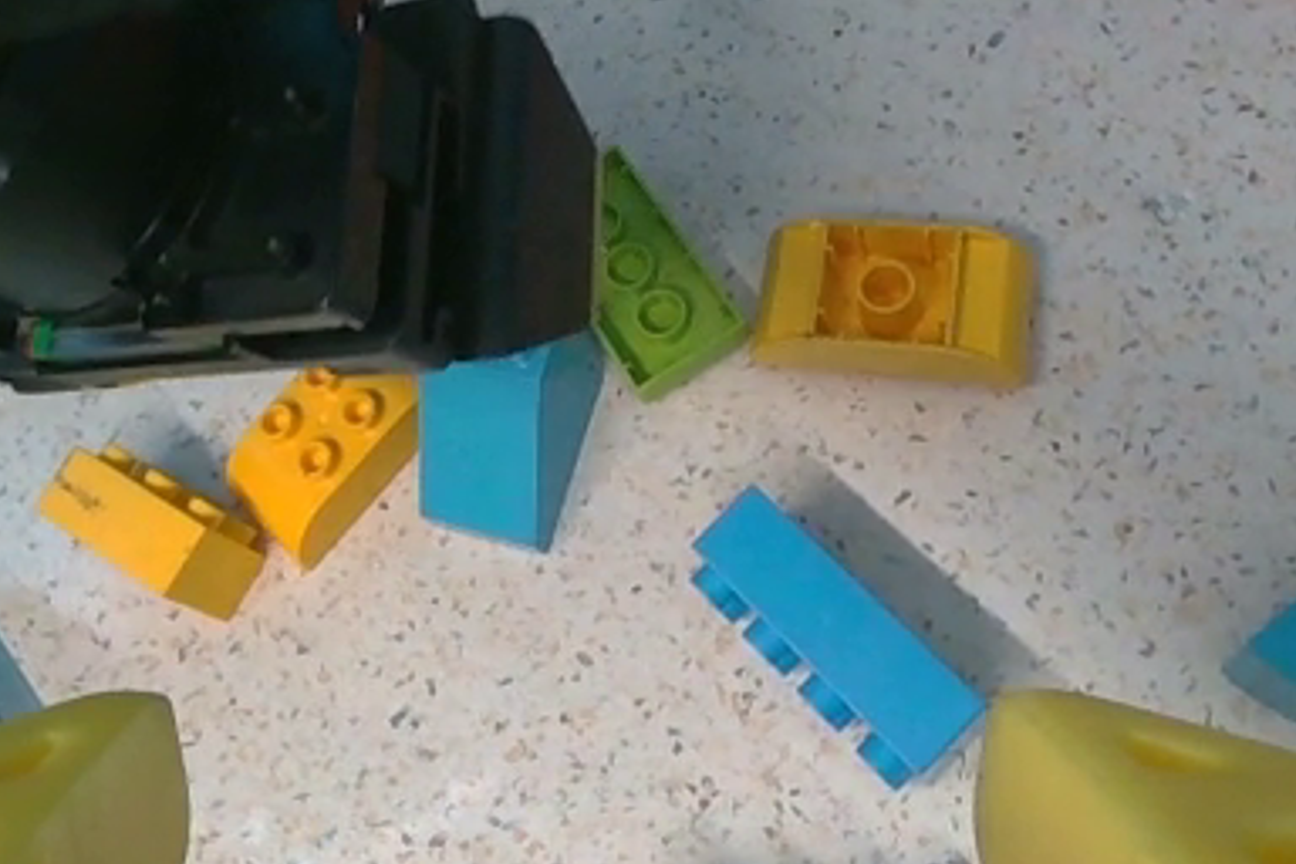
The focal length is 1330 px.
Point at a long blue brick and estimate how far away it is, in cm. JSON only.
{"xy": [835, 629], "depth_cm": 26.4}
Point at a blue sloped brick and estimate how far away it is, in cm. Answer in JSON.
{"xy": [507, 433], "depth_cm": 30.6}
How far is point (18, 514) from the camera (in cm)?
37.1
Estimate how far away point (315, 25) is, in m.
0.192
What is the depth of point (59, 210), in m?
0.176
